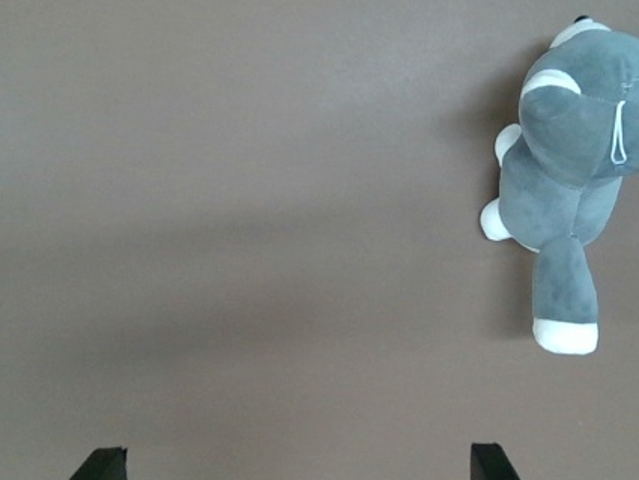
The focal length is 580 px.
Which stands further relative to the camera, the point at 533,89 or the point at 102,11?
the point at 102,11

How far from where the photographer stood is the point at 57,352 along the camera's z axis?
61.4 centimetres

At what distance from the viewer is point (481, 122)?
55.5 cm

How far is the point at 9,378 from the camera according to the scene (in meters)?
0.621

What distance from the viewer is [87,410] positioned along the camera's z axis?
2.050 ft

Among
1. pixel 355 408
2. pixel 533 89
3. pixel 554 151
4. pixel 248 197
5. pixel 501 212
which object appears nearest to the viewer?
pixel 533 89

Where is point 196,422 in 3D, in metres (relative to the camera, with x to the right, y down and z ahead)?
(-0.131, 0.194, 0.624)

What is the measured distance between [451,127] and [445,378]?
25.8 cm

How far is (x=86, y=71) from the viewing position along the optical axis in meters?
0.560

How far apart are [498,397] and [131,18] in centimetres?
52.6

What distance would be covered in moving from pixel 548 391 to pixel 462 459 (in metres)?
0.117

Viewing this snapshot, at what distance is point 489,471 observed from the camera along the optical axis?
0.427 ft

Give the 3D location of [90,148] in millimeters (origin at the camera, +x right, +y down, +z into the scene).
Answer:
(-223, -90, 573)

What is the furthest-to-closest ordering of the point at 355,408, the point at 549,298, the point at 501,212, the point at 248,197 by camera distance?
the point at 355,408 > the point at 248,197 > the point at 501,212 > the point at 549,298

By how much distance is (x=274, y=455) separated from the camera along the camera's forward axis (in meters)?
0.628

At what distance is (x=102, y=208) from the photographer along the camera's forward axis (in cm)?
58.4

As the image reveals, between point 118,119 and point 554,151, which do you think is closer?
point 554,151

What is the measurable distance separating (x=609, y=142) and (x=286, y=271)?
0.318m

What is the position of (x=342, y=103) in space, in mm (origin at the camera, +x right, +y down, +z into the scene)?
(22, -131, 557)

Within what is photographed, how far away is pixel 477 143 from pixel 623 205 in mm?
160

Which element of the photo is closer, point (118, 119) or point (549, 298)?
point (549, 298)

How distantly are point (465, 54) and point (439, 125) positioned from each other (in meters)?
0.069

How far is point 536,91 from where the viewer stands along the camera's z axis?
1.333 feet
